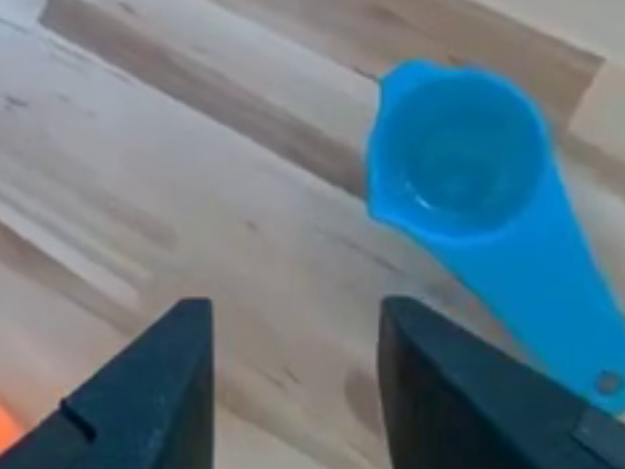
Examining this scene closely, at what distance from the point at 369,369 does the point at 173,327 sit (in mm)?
248

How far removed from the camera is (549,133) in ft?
1.06

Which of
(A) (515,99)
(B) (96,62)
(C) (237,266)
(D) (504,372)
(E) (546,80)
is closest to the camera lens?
(D) (504,372)

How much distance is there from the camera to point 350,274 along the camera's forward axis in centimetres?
34.0

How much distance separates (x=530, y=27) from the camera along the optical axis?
0.33m

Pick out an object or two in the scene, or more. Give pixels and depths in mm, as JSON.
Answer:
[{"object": "teal cup", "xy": [462, 168], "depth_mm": 322}]

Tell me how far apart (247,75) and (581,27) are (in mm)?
131

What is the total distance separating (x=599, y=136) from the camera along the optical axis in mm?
320

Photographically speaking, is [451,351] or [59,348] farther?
[59,348]

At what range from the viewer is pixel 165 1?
370mm

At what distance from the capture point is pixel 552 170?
295 millimetres

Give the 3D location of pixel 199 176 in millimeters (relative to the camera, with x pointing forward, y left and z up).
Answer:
(359, 48, 25)

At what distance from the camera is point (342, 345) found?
0.34m

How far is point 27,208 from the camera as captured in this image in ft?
1.25

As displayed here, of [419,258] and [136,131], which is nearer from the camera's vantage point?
[419,258]

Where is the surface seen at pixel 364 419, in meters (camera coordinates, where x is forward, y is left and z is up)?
(0.334, -0.019, -0.070)

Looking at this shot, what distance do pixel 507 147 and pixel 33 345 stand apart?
0.713 feet

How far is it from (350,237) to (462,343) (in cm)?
24.7
